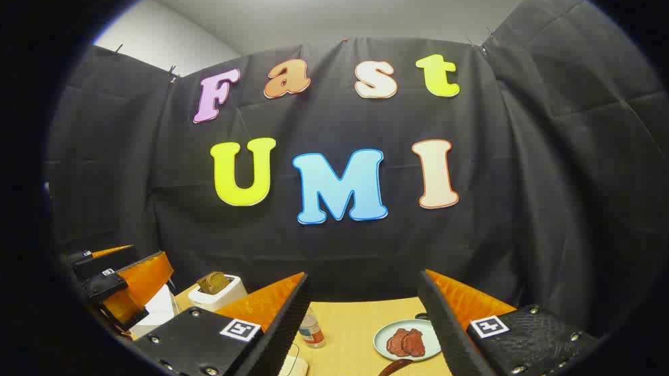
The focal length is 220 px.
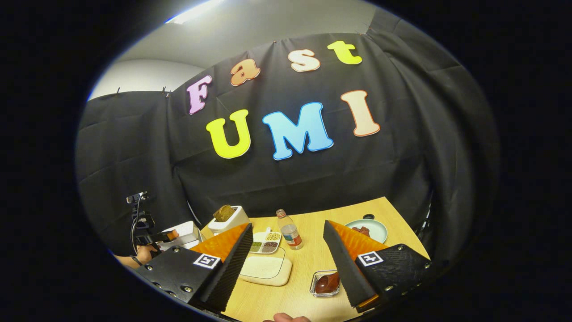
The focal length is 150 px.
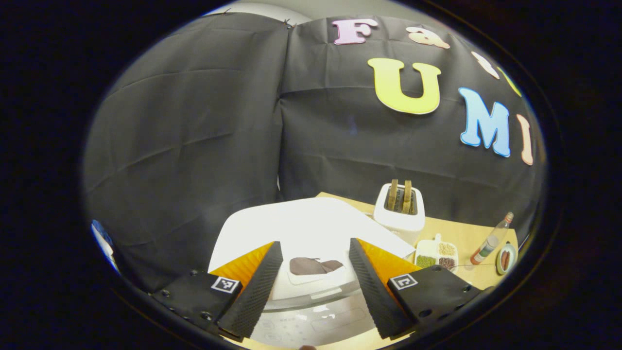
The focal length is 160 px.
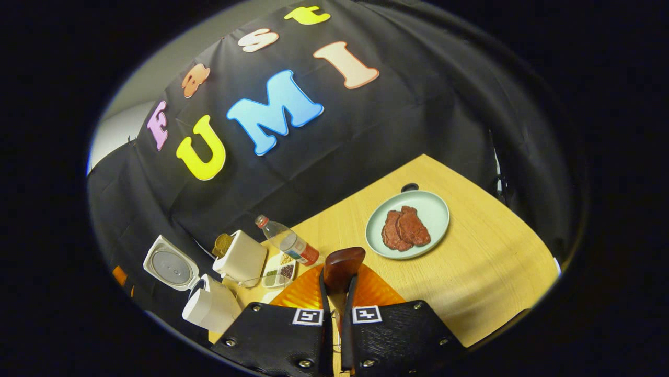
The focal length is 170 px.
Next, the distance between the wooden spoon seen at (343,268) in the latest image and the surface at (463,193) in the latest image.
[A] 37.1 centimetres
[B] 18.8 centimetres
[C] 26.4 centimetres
[A] 37.1 centimetres

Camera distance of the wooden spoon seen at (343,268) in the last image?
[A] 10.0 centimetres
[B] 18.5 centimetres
[A] 10.0 centimetres

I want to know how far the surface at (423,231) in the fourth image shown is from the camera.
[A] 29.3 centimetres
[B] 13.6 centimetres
[A] 29.3 centimetres

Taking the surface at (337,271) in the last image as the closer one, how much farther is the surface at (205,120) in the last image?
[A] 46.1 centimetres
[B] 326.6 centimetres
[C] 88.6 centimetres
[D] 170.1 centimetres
[A] 46.1 centimetres

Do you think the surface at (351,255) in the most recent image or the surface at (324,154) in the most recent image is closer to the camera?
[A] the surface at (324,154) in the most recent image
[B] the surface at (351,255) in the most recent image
[B] the surface at (351,255) in the most recent image

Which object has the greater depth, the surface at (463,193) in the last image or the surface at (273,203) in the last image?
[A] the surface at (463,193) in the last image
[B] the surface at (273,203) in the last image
[B] the surface at (273,203) in the last image

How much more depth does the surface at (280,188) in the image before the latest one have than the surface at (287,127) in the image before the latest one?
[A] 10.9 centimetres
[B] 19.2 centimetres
[B] 19.2 centimetres

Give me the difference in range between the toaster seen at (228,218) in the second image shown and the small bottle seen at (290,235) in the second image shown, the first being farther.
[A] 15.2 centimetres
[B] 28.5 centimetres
[A] 15.2 centimetres

